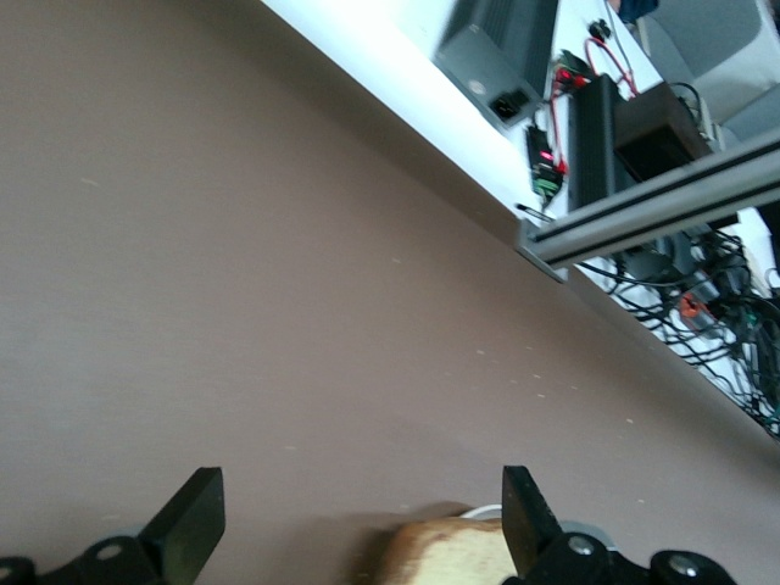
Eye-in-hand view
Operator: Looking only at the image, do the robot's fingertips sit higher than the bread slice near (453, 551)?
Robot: Yes.
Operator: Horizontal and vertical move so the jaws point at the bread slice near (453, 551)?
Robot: Right by 4.5 centimeters / down by 9.5 centimeters.
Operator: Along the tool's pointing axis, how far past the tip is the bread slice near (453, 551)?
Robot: 10.1 centimeters.
